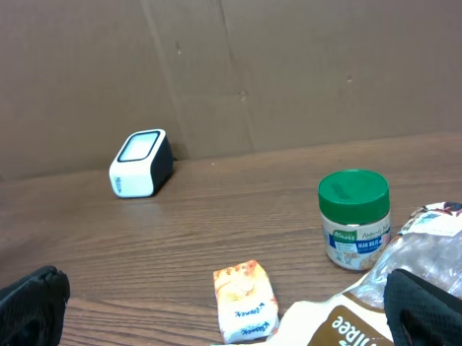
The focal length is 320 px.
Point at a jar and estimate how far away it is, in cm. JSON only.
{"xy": [354, 203], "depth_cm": 28.9}
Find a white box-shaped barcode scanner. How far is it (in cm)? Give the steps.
Location: (141, 168)
Opposite edges: (111, 165), (173, 161)
Size in the image = sqrt((173 - 111)^2 + (165 - 161)^2) = 62 px
True size: about 11.8 cm
Depth = focal length * true size / size in the image = 320 * 11.8 / 62 = 60.9 cm
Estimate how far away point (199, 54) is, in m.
0.59
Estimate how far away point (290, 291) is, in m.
0.32
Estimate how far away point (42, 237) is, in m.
0.54
